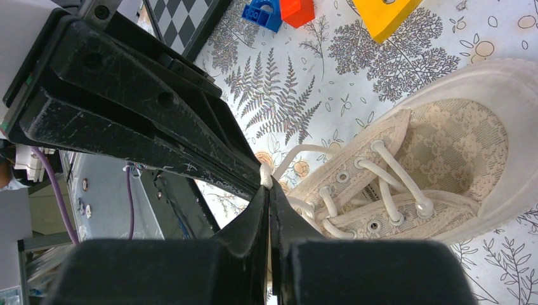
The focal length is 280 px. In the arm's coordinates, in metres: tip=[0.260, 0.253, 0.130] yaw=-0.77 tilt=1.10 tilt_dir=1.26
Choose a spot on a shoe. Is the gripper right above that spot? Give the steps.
Shoe: pixel (441, 162)
Where the gripper would land: (323, 184)
Offset right in the image ~ 0.065 m
Offset up in the image ~ 0.015 m
Image right, in the arm's axes = (cos(yaw), sin(yaw)) = (cos(-0.77), sin(-0.77)) = (0.718, -0.696)
Image up, in the arm's axes = (-sin(yaw), cos(yaw)) = (0.696, 0.718)
Move = offset right * image right + offset up * image up = 0.065 * (0.718, -0.696) + 0.015 * (0.696, 0.718) = (0.057, -0.034) m
Goal = tip + move = (0.260, 0.253) + (0.057, -0.034) = (0.317, 0.219) m
Distance to move = sqrt(0.057**2 + (-0.034)**2) = 0.066 m
Lined up (within 0.02 m)? 0.066 >= 0.02, so no
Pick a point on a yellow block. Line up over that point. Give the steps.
Yellow block: pixel (384, 16)
Where the gripper would land: (323, 184)
Offset right in the image ~ 0.026 m
Offset up in the image ~ 0.134 m
Image right, in the arm's axes = (cos(yaw), sin(yaw)) = (cos(-0.77), sin(-0.77)) = (0.718, -0.696)
Image up, in the arm's axes = (-sin(yaw), cos(yaw)) = (0.696, 0.718)
Move = offset right * image right + offset up * image up = 0.026 * (0.718, -0.696) + 0.134 * (0.696, 0.718) = (0.112, 0.078) m
Goal = tip + move = (0.260, 0.253) + (0.112, 0.078) = (0.372, 0.331) m
Distance to move = sqrt(0.112**2 + 0.078**2) = 0.136 m
Lined up already (within 0.02 m)? 0.136 >= 0.02, so no
